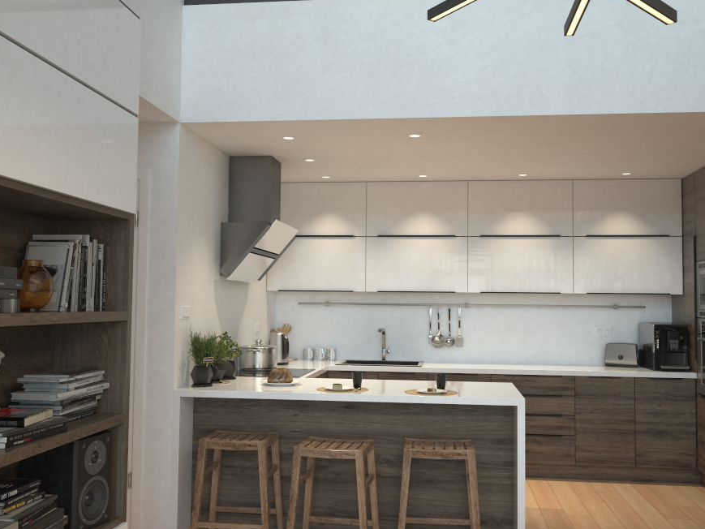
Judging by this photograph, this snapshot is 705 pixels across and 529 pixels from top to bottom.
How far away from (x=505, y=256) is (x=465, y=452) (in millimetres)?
2573

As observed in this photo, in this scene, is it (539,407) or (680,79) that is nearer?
(680,79)

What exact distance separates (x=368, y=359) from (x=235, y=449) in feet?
8.53

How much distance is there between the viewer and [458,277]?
237 inches

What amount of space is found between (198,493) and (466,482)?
1482 millimetres

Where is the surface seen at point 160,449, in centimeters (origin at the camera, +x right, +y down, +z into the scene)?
(-110, 106, 413)

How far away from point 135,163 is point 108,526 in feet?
4.50

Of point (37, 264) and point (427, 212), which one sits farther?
point (427, 212)

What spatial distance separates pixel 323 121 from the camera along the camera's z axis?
4.15 meters

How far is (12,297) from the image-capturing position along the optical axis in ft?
7.13

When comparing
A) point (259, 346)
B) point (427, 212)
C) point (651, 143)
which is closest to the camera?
point (651, 143)

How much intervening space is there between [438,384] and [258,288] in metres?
2.28

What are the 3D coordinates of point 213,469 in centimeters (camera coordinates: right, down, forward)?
(-80, 118, 415)

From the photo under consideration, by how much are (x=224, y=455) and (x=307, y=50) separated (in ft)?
7.98

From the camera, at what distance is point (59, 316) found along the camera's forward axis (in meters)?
2.32

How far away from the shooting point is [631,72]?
3.90 metres

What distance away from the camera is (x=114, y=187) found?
8.72 ft

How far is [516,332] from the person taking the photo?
625 centimetres

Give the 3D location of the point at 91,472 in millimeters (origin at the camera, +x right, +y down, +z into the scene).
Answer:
(-943, 752, 2608)

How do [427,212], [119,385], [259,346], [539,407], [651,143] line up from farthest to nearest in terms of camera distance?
[427,212] > [539,407] > [259,346] > [651,143] > [119,385]

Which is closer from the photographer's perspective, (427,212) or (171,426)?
(171,426)

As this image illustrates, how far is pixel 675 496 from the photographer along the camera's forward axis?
5.10 metres

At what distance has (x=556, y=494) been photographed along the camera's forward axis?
5.14 meters
